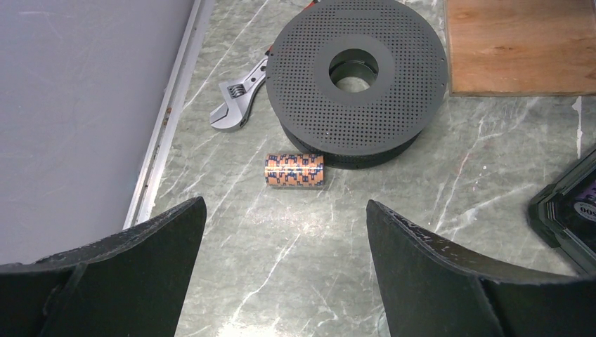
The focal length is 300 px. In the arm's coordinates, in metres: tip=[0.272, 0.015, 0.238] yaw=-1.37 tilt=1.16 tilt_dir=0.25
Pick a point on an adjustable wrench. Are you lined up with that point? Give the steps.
Adjustable wrench: pixel (228, 117)
Going straight down, the gripper lands at: (311, 235)
Gap right in the picture ≈ -0.108 m
Gap up in the picture ≈ 0.151 m
Picture right, in the arm's axes = (cos(yaw), sin(yaw)) = (cos(-1.37), sin(-1.37)) = (0.199, -0.980)
Picture up, in the arm's axes = (-sin(yaw), cos(yaw)) = (0.980, 0.199)
Move = gap right * picture right + gap up * picture up = -0.108 * (0.199, -0.980) + 0.151 * (0.980, 0.199) = (0.126, 0.136) m
New position = tip + move = (0.272, 0.015) + (0.126, 0.136) = (0.398, 0.151) m
Distance to move = sqrt(0.126^2 + 0.136^2) = 0.185 m
Lined up (within 0.02 m)? 0.185 >= 0.02, so no
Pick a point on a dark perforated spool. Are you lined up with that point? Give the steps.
Dark perforated spool: pixel (356, 126)
Going straight down, the gripper lands at: (311, 235)
Gap right in the picture ≈ 0.052 m
Gap up in the picture ≈ 0.108 m
Picture right, in the arm's axes = (cos(yaw), sin(yaw)) = (cos(-1.37), sin(-1.37)) = (0.199, -0.980)
Picture up, in the arm's axes = (-sin(yaw), cos(yaw)) = (0.980, 0.199)
Move = gap right * picture right + gap up * picture up = 0.052 * (0.199, -0.980) + 0.108 * (0.980, 0.199) = (0.116, -0.029) m
New position = tip + move = (0.272, 0.015) + (0.116, -0.029) = (0.388, -0.014) m
Distance to move = sqrt(0.116^2 + (-0.029)^2) = 0.120 m
Lined up (within 0.02 m)? 0.120 >= 0.02, so no
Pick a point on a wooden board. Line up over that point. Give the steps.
Wooden board: pixel (522, 41)
Going straight down, the gripper lands at: (311, 235)
Gap right in the picture ≈ 0.266 m
Gap up in the picture ≈ 0.237 m
Picture right, in the arm's axes = (cos(yaw), sin(yaw)) = (cos(-1.37), sin(-1.37)) = (0.199, -0.980)
Picture up, in the arm's axes = (-sin(yaw), cos(yaw)) = (0.980, 0.199)
Move = gap right * picture right + gap up * picture up = 0.266 * (0.199, -0.980) + 0.237 * (0.980, 0.199) = (0.285, -0.214) m
New position = tip + move = (0.272, 0.015) + (0.285, -0.214) = (0.557, -0.199) m
Distance to move = sqrt(0.285^2 + (-0.214)^2) = 0.356 m
Lined up before moving (within 0.02 m)? 0.356 >= 0.02, so no
